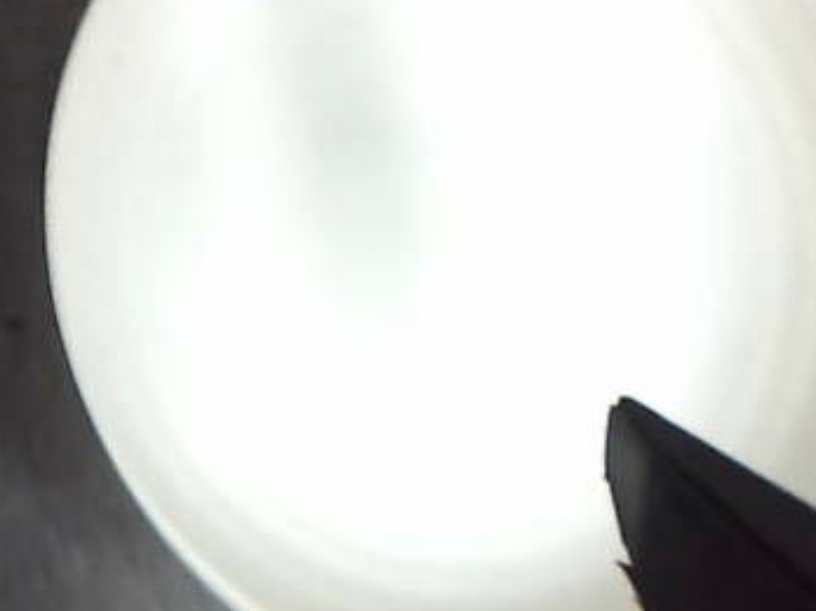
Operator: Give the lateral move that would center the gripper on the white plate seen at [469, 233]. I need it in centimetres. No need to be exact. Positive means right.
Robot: 4
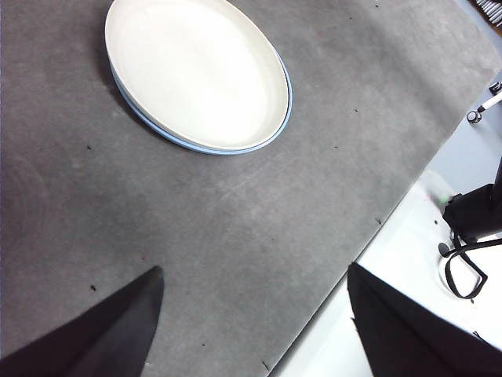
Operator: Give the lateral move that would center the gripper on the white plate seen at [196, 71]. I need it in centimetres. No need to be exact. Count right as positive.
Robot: -7
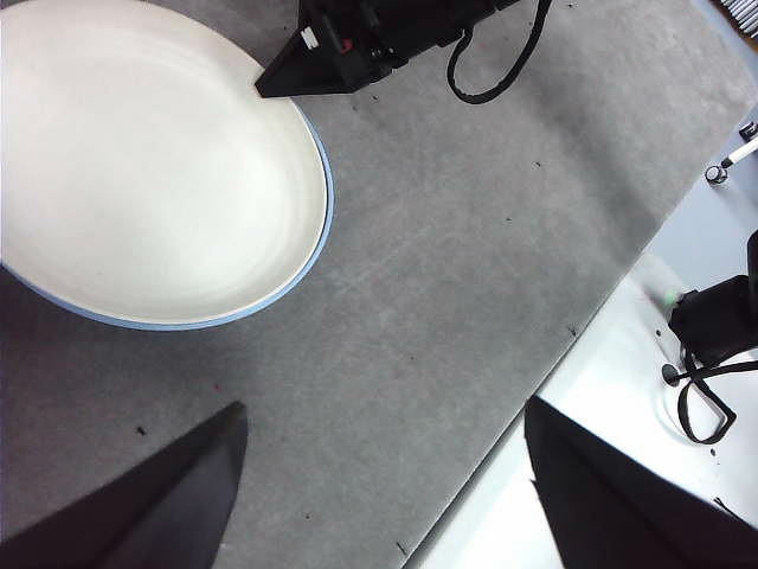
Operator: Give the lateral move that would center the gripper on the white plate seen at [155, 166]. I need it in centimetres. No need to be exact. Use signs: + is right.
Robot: -13
